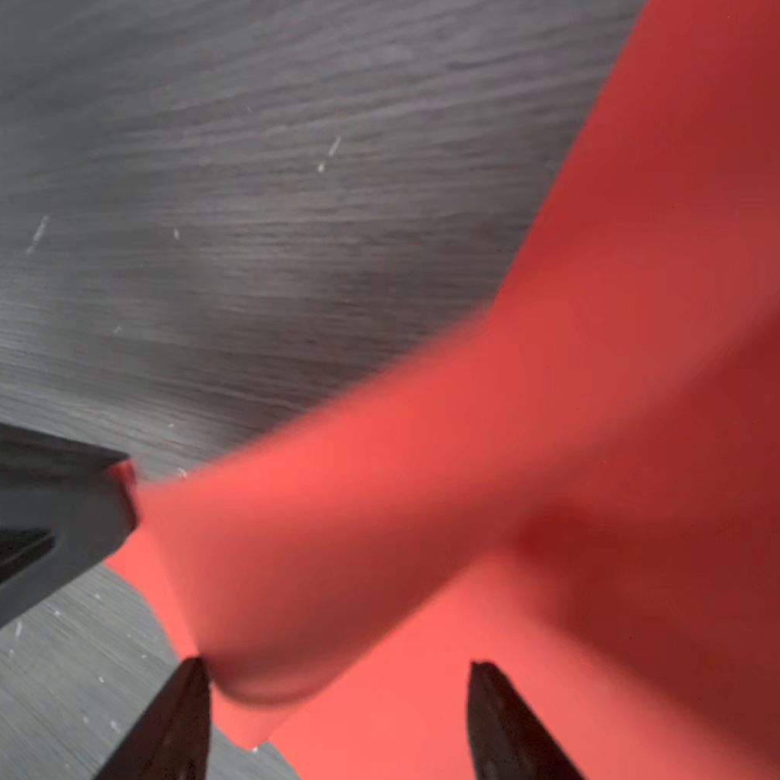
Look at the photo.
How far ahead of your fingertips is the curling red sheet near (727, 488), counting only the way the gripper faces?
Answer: 0.4 in.
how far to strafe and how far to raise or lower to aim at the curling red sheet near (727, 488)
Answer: 2.6 in right and 1.3 in up.
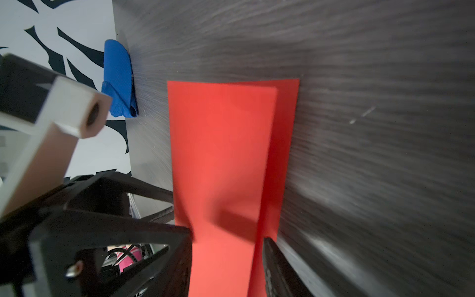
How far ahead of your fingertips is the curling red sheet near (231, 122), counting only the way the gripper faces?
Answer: 0.6 in.
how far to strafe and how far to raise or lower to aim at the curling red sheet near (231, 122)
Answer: 0.1 in right and 2.5 in up.
